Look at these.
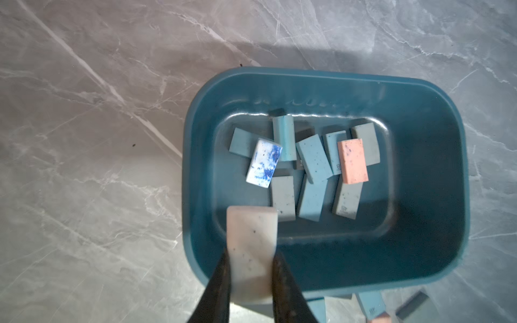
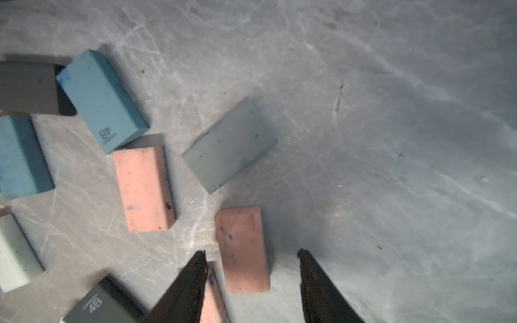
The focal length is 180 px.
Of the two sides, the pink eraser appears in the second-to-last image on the right.
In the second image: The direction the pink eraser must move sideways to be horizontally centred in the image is right.
